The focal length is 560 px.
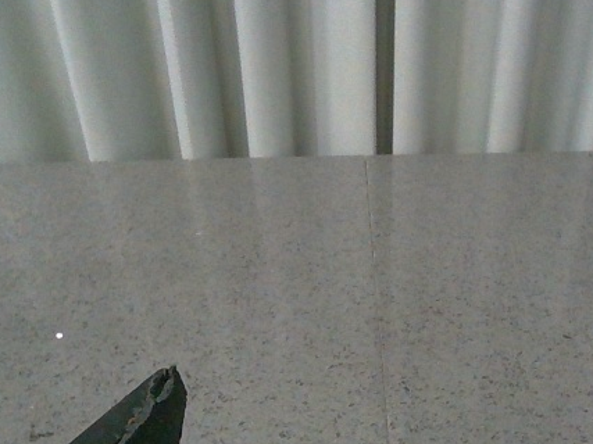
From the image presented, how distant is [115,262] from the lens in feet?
1.53

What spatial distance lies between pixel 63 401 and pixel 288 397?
5.12 inches

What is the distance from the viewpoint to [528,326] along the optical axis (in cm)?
35.6

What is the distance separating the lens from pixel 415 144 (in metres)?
0.68

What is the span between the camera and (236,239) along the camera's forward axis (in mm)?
493

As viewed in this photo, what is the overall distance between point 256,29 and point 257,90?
0.222ft

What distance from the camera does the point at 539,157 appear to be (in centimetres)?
63.7

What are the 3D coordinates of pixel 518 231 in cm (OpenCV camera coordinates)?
(19.8, 0.8, 47.7)

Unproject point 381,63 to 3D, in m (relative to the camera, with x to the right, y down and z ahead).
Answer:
(0.099, -0.184, 0.647)

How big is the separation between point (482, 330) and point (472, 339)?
1.2cm

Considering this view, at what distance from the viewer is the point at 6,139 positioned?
71.8cm

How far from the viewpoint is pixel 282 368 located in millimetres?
336

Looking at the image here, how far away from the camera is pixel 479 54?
0.64m

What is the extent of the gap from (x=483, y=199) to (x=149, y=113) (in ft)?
1.39

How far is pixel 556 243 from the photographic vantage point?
1.487 feet

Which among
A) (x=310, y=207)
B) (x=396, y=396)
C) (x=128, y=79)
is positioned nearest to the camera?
(x=396, y=396)

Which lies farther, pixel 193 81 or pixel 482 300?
pixel 193 81

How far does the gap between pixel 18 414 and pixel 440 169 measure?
0.47 m

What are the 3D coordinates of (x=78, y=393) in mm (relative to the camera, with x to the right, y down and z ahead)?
(-128, 101, 330)

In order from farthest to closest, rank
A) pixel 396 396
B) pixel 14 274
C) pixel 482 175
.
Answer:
pixel 482 175, pixel 14 274, pixel 396 396

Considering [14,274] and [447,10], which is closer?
[14,274]

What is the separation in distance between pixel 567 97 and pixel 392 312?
43.9 cm

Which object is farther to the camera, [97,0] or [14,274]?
[97,0]
